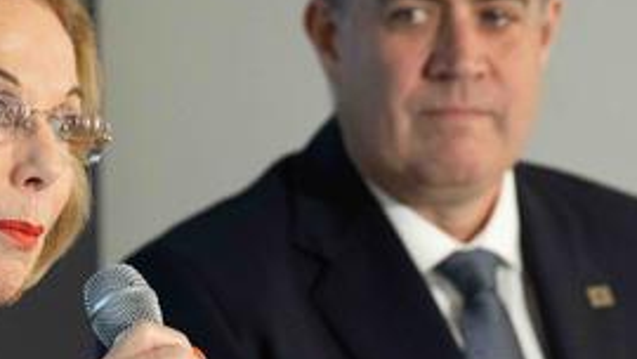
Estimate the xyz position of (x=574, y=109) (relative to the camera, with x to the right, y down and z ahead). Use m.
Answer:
(0.43, -0.12, 8.90)

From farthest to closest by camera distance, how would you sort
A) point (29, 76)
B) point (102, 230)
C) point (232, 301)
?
point (102, 230) → point (232, 301) → point (29, 76)

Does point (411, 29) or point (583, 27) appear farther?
point (583, 27)

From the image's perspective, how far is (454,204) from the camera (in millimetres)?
6944

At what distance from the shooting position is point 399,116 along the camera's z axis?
6.89 meters

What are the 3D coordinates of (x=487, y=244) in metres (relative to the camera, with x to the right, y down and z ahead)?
(0.22, 0.09, 6.95)

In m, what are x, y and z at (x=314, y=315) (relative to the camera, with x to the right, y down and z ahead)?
(0.00, 0.17, 6.75)

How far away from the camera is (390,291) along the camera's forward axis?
6770 millimetres

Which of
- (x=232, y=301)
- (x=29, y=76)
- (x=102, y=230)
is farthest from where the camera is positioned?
(x=102, y=230)

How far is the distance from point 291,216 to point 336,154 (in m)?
0.16

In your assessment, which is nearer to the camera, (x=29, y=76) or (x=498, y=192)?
(x=29, y=76)

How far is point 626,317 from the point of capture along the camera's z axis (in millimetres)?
7074

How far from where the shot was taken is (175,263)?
22.0 feet

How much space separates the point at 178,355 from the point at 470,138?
2375mm

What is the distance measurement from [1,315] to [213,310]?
1.23 metres

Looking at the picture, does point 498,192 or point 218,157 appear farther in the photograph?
point 218,157

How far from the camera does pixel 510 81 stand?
6910 millimetres

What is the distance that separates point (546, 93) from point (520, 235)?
6.05ft

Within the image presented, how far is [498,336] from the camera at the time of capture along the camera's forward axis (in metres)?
6.82

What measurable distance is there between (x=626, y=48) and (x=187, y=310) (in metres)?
2.45

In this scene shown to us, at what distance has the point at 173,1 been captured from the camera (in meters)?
8.35

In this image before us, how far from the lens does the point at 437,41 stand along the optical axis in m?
6.92

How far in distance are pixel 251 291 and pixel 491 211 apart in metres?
0.45
